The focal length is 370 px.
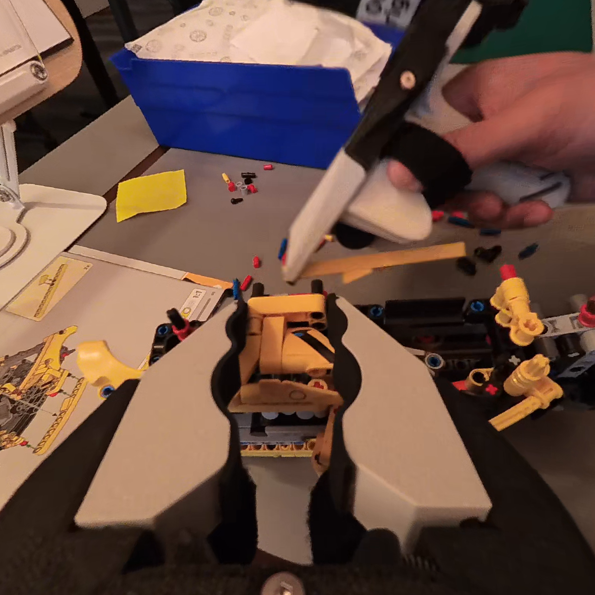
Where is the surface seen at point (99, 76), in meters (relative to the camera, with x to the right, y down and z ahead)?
(-1.063, -1.152, 2.128)

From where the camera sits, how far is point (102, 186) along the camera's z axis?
464 millimetres

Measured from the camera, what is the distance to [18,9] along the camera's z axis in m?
0.324

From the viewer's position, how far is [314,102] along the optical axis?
14.70 inches

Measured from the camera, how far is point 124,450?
71mm

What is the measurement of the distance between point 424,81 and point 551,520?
173 mm

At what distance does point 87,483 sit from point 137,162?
19.73 inches

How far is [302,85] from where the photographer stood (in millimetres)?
365

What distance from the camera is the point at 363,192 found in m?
0.189

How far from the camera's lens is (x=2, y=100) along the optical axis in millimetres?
292

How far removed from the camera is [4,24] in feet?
1.030

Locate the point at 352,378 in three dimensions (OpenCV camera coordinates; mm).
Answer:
(15, 22, 97)

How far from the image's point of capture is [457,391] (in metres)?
0.088

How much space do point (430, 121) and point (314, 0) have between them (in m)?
0.100

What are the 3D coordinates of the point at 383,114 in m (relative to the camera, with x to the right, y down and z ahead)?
(0.037, -0.078, 0.174)

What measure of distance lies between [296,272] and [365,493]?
0.141m
